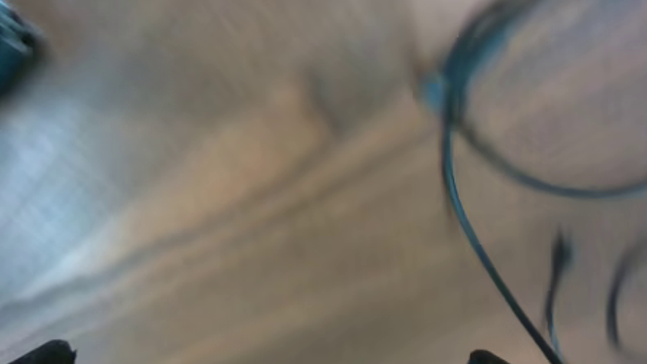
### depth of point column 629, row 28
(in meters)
~0.205 m

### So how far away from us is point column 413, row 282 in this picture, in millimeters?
~310 mm

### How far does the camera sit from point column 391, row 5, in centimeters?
~19.3 cm

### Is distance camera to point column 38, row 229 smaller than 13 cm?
nope

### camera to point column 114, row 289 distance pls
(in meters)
~0.305 m

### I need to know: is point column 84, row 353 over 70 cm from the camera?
nope

